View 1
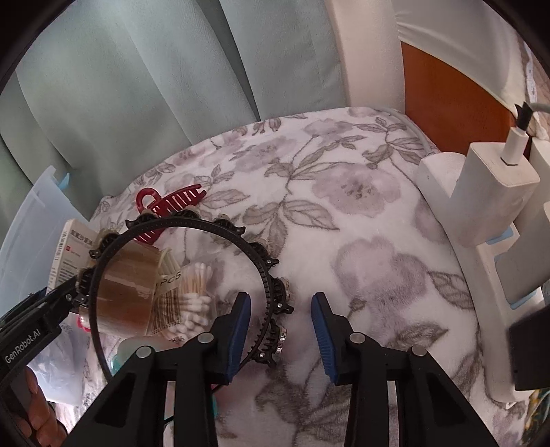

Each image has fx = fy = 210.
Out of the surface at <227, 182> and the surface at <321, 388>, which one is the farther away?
the surface at <227, 182>
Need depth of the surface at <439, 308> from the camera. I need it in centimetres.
9.4 cm
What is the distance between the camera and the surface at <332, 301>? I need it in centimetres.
12.2 cm
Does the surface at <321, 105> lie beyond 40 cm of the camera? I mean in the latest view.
no
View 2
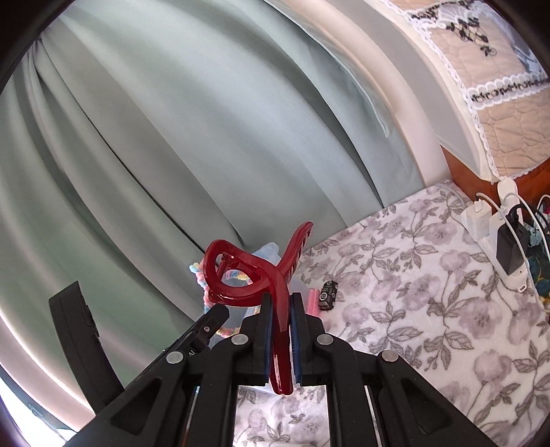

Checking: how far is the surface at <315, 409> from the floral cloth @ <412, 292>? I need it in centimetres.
26.2 cm
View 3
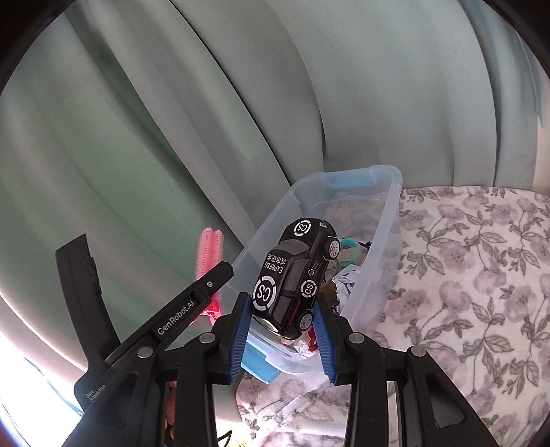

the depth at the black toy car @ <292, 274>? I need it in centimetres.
10.8 cm
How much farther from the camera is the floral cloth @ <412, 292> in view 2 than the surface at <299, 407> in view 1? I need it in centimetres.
21.7 cm
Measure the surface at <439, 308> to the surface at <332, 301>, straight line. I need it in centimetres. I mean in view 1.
6.9 cm
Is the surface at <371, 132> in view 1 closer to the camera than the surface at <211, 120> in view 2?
yes
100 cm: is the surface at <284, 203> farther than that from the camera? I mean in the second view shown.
no
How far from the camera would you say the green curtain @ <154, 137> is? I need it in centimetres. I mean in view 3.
30.0 cm
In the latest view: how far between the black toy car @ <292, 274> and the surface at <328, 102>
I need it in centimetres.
35.6 cm
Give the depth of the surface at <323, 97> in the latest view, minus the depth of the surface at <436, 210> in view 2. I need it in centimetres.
-5.9 cm
